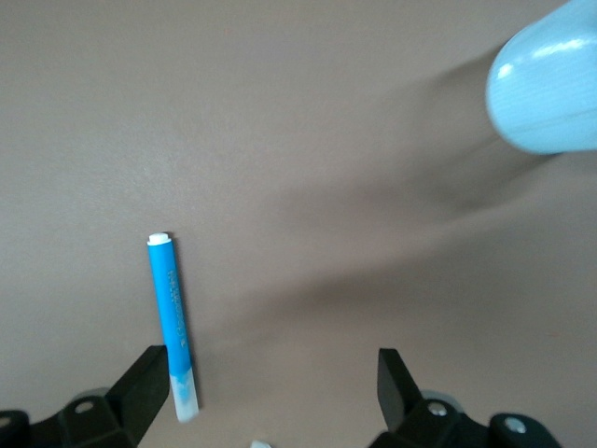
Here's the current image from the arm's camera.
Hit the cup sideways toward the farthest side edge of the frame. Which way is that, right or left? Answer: left
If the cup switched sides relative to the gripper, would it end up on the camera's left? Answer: yes
